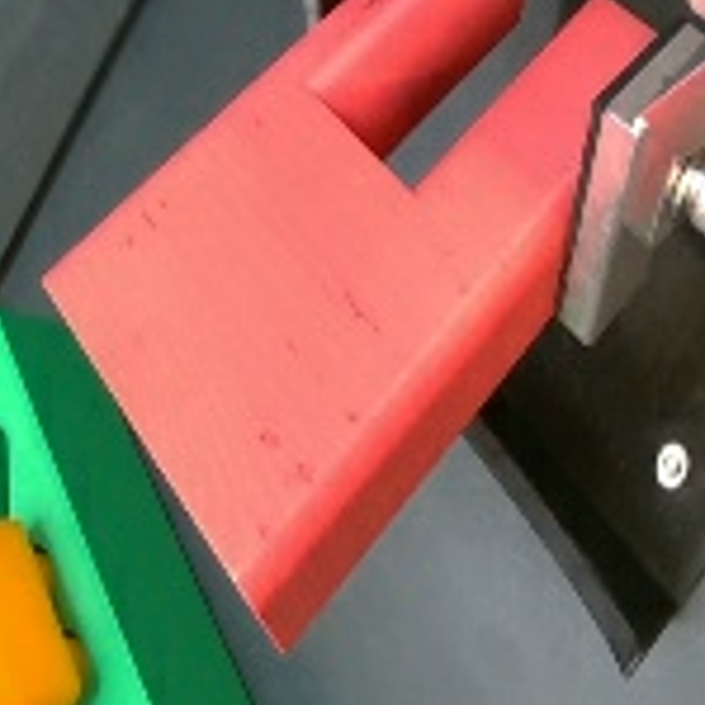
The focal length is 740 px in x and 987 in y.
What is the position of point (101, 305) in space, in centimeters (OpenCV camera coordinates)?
(-4.4, -0.6, 13.4)

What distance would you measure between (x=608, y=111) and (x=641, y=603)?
0.126 metres

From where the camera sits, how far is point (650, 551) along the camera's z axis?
23.3 centimetres

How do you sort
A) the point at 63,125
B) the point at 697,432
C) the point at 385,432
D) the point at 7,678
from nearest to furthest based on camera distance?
the point at 385,432 < the point at 697,432 < the point at 7,678 < the point at 63,125

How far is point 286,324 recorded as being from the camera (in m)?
0.128

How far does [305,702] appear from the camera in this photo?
30.1 centimetres

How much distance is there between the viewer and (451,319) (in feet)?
0.412

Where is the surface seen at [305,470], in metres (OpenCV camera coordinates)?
(-0.007, 0.014, 0.118)

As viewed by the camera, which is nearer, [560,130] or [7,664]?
[560,130]

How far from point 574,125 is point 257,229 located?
0.202 ft

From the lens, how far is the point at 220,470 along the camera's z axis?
11.9cm

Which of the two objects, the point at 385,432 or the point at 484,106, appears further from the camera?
the point at 484,106

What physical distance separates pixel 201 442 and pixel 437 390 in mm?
39

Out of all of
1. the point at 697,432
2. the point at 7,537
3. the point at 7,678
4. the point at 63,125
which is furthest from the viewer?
the point at 63,125

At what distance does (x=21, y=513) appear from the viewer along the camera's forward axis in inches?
12.59

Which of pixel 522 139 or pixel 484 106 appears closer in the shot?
pixel 522 139

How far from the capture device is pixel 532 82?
14.4 centimetres

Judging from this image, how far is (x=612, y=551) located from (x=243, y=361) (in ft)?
0.460

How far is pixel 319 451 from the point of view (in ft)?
0.388

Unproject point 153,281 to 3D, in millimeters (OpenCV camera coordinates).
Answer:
(-35, -10, 134)

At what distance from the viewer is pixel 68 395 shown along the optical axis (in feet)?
1.133

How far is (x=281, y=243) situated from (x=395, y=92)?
0.041m

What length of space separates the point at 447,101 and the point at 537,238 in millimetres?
172
